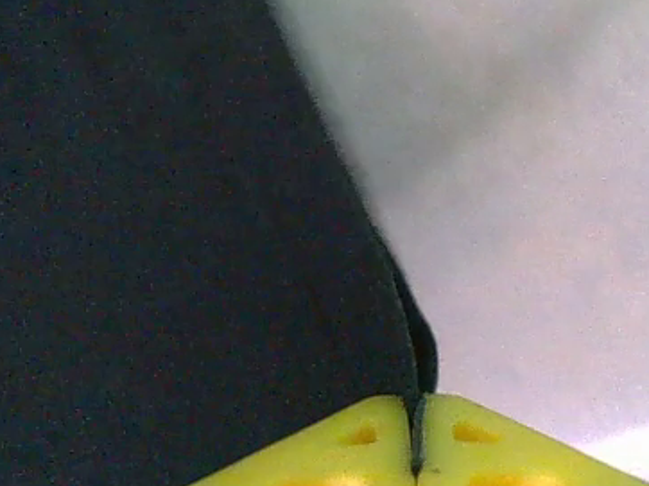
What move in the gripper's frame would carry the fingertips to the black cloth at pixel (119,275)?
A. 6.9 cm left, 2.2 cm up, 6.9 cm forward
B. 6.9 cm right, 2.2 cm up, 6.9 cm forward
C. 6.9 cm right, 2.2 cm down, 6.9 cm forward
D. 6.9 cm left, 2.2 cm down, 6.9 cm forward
D
